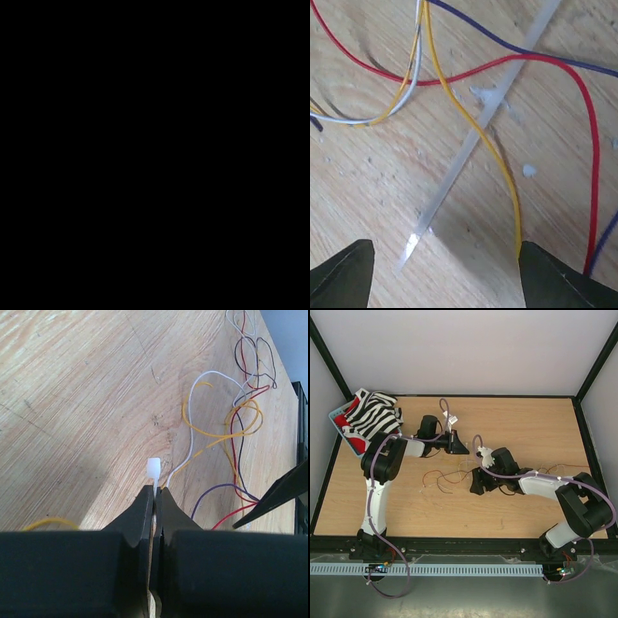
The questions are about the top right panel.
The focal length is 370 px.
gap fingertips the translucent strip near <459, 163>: 4.1 centimeters
